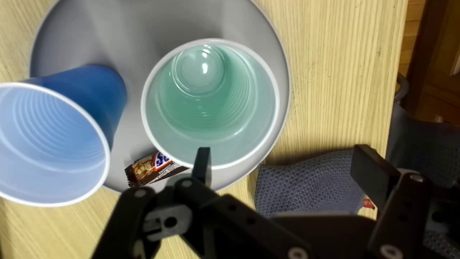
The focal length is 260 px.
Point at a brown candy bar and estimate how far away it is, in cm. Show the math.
Pixel: (152, 168)
Edge pixels: (150, 155), (159, 180)
Size in pixels = √((159 − 150)² + (180 − 155)²) = 27 px
Actual size ≈ 3.2 cm
Distance = focal length × actual size / size in pixels = 260 × 3.2 / 27 = 30.8 cm
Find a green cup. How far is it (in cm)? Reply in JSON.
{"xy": [210, 101], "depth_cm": 28.0}
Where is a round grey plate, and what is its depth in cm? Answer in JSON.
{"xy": [114, 33], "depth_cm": 25.1}
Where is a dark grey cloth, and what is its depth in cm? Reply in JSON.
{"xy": [310, 186], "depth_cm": 31.5}
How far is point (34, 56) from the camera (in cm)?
23.9
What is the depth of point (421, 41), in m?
1.031
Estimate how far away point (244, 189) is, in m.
0.371
